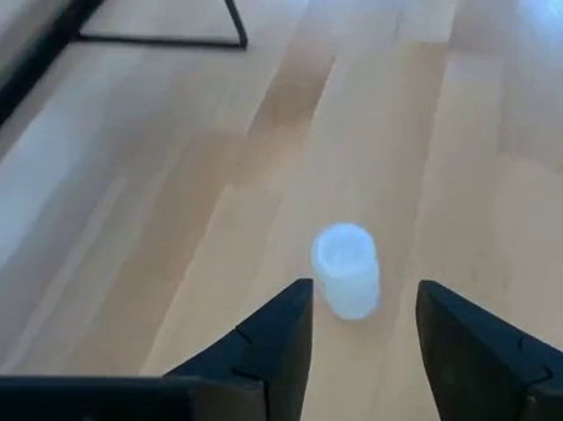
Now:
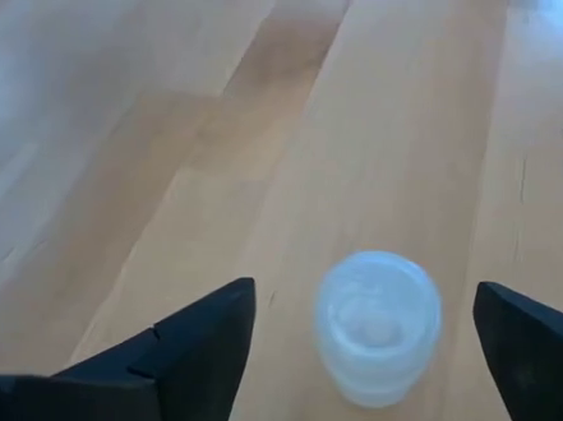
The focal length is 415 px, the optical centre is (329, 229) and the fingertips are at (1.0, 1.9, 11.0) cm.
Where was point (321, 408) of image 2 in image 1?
[322, 329]
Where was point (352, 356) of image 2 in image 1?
[331, 279]
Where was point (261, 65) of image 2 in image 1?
[274, 110]
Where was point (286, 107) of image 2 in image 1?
[292, 140]
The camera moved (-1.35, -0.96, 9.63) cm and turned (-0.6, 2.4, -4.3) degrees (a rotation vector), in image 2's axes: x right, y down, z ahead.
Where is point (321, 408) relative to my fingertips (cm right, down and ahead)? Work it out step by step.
In image 1: (322, 329)
Lens distortion: small
Without the rotation = (322, 329) rotated by (0.6, -2.4, 4.3) degrees = (297, 323)
Parallax in y = 323 - 408 = -85 px
Pixels from centre = 323 - 229 = 94 px
Depth = (focal length * move down - pixels from centre * move ahead) / parallax = (415 * (-0.96) - 94 * 9.63) / (-85) = (-398.4 - 905.22) / (-85) = -1303.62 / (-85) = 15.3 cm
Right of the camera = (x - centre x) * depth / focal length = (321 - 329) * 15.3 / 415 = -0.3 cm
Down from the camera = (y - centre y) * depth / focal length = (408 - 229) * 15.3 / 415 = 6.6 cm
From the fingertips = (right, down, depth) - fingertips = (-0.3, 6.6, 15.3) - (1.0, 1.9, 11.0) = (-1.3, 4.7, 4.3) cm
Between the fingers? no
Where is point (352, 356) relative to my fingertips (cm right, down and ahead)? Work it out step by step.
In image 1: (331, 279)
Lens distortion: small
Without the rotation = (331, 279) rotated by (0.6, -2.4, 4.3) degrees = (310, 274)
Parallax in y = 274 - 356 = -82 px
Pixels from centre = 274 - 229 = 45 px
Depth = (focal length * move down - pixels from centre * move ahead) / parallax = (415 * (-0.96) - 45 * 9.63) / (-82) = (-398.4 - 433.35) / (-82) = -831.75 / (-82) = 10.1 cm
Right of the camera = (x - centre x) * depth / focal length = (352 - 329) * 10.1 / 415 = 0.6 cm
Down from the camera = (y - centre y) * depth / focal length = (356 - 229) * 10.1 / 415 = 3.1 cm
From the fingertips = (right, down, depth) - fingertips = (0.6, 3.1, 10.1) - (1.0, 1.9, 11.0) = (-0.4, 1.2, -0.9) cm
Between the fingers? yes
